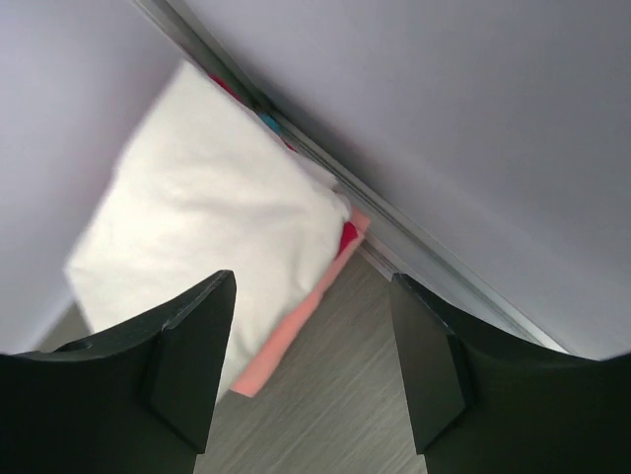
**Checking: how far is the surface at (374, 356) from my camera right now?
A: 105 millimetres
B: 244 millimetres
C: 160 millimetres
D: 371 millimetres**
D

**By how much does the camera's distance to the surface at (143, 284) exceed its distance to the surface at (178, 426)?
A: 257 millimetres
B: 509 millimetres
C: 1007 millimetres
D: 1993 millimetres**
A

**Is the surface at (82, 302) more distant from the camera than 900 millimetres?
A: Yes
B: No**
B

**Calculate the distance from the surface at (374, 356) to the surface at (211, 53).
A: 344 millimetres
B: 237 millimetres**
A

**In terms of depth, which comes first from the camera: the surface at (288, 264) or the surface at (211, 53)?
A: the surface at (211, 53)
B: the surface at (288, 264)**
B

